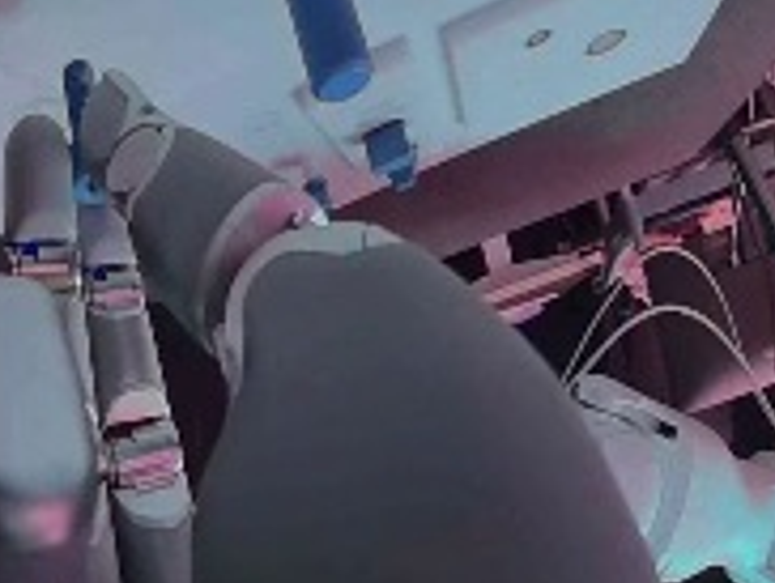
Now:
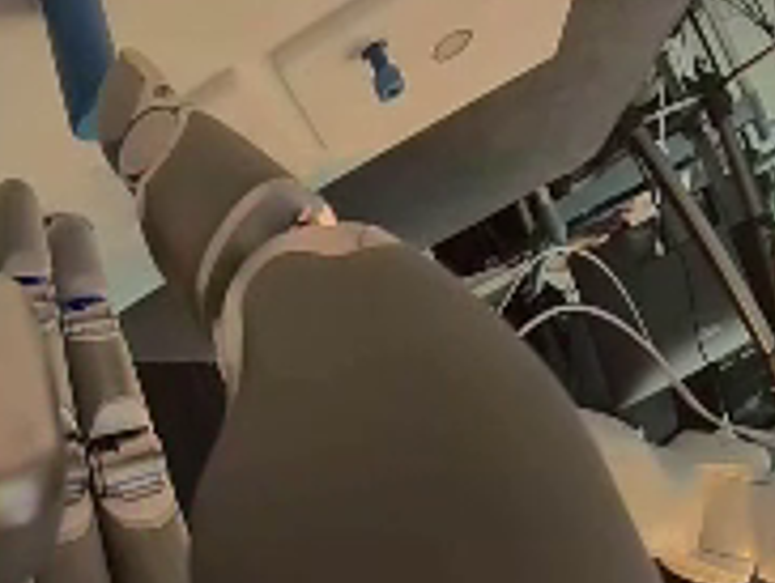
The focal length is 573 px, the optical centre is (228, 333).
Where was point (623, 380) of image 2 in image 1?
[688, 386]
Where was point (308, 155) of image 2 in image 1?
[445, 129]
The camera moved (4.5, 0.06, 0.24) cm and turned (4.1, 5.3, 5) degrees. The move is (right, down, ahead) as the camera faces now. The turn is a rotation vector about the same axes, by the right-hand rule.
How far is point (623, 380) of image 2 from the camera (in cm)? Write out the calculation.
In image 1: (688, 386)
Lens distortion: too large to triangulate
Depth ≈ 128.5 cm
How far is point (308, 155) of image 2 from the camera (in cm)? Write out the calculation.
In image 1: (445, 129)
Lens distortion: too large to triangulate
Depth ≈ 32.0 cm
